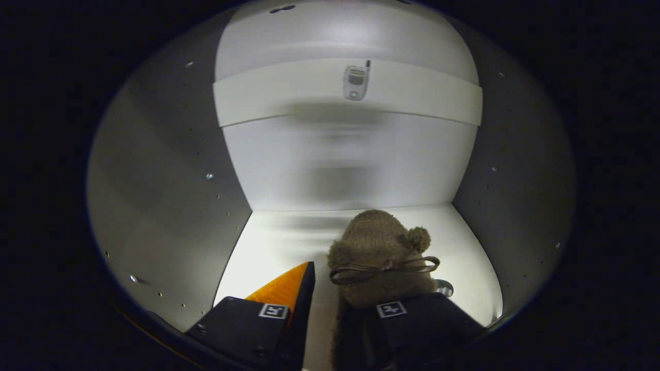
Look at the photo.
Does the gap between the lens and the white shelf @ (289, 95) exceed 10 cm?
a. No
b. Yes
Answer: b.
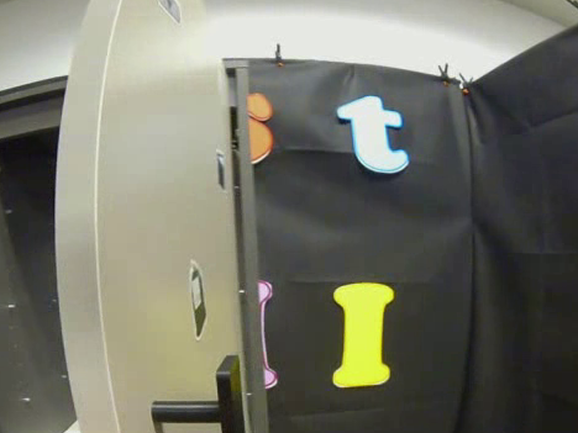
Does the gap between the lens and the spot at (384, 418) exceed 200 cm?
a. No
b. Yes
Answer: a.
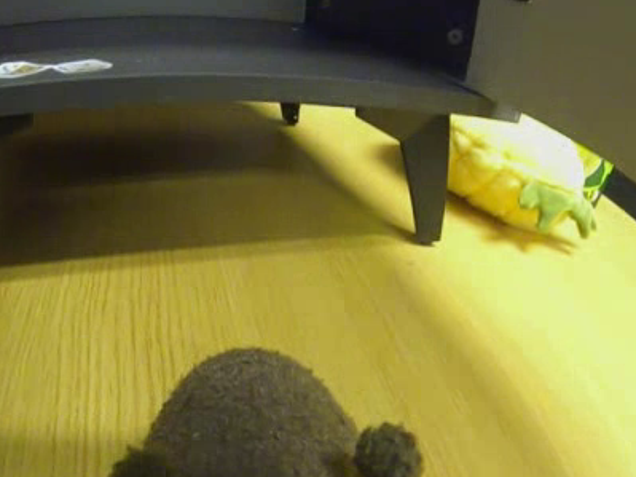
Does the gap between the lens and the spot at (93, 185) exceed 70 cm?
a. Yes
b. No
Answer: b.
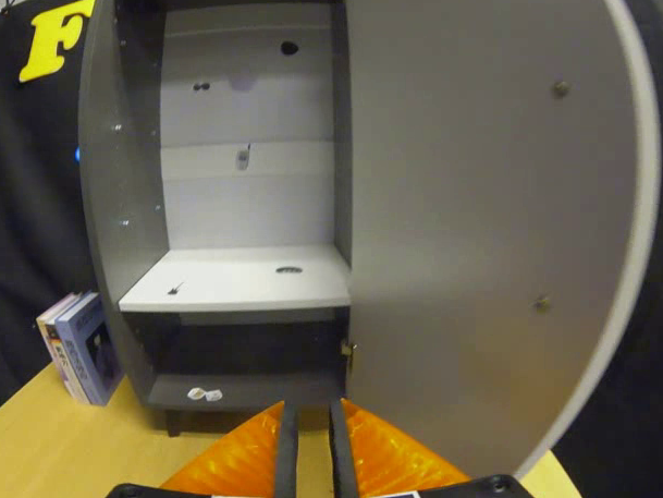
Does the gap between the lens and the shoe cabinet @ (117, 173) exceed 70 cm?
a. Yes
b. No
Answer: b.
